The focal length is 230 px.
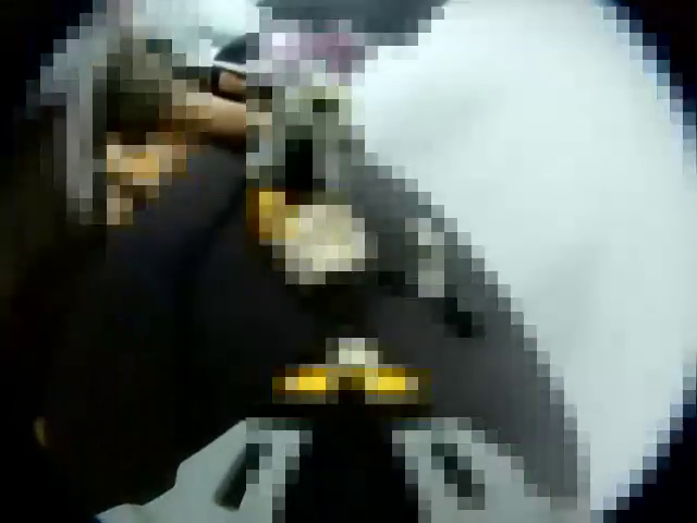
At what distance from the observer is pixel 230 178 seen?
213 mm

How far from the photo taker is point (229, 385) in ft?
0.29

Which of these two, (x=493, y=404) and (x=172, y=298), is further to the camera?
(x=493, y=404)

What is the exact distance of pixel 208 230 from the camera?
151 mm

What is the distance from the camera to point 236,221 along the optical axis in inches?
6.90

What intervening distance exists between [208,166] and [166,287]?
6.62 inches

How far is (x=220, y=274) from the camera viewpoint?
132 mm

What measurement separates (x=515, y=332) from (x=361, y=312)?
0.38 m

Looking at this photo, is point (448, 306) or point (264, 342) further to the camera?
point (448, 306)

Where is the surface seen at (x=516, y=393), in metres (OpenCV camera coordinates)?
(0.216, 0.167, 0.200)

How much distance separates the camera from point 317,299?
6.47 inches

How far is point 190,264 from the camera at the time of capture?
0.12 metres

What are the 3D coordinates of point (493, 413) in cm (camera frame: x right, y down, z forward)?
(14.4, 14.9, 15.8)

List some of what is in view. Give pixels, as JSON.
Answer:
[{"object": "pale case", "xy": [325, 243]}]

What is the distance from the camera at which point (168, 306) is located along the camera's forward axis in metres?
0.10

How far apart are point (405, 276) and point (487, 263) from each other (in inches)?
17.81

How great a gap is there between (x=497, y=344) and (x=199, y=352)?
13.64 inches

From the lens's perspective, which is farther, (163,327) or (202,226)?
(202,226)
